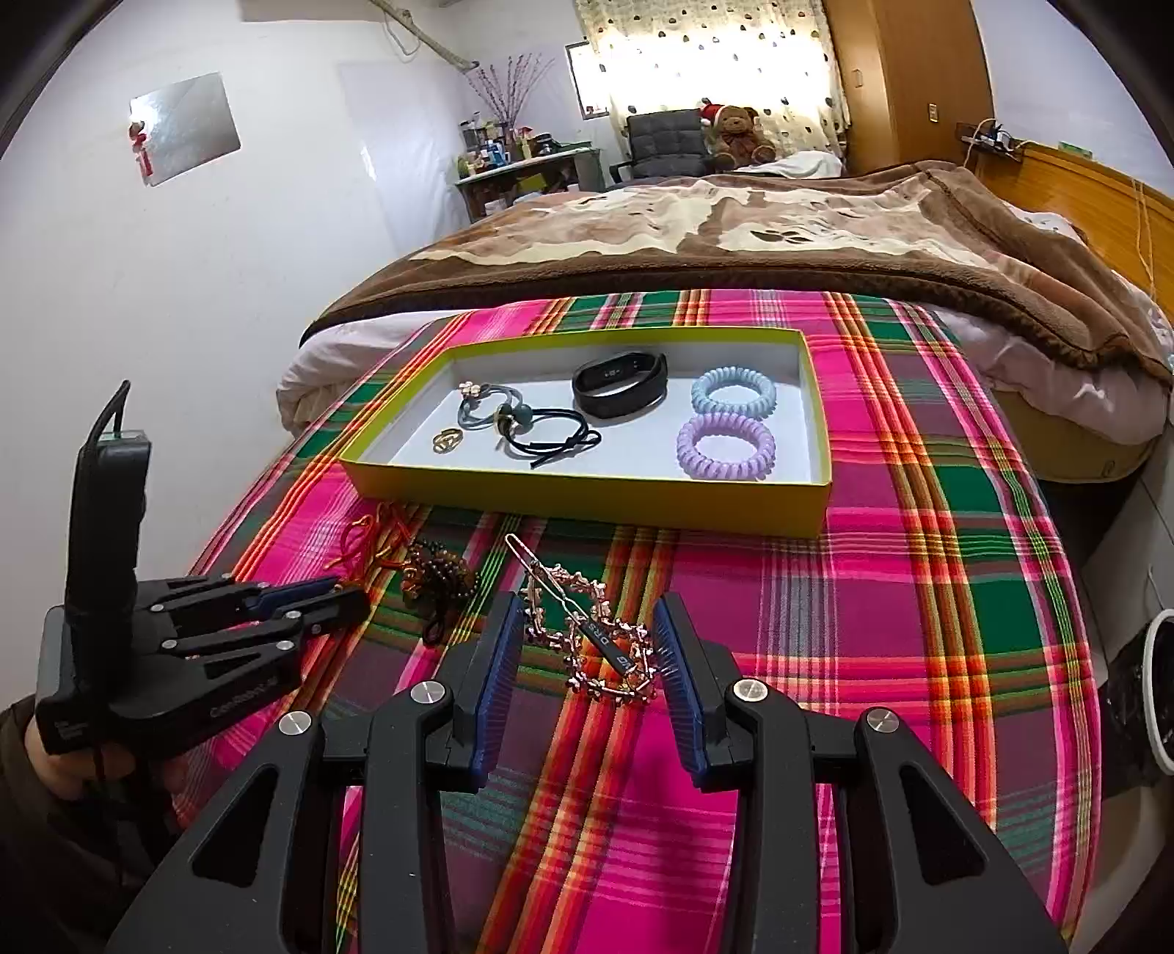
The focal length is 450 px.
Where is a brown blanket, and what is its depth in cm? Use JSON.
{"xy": [915, 233], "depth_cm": 74.3}
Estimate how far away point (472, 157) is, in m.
2.03
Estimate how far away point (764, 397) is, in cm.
25.2
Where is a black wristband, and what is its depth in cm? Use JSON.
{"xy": [596, 405], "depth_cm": 27.4}
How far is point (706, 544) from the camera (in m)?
0.20
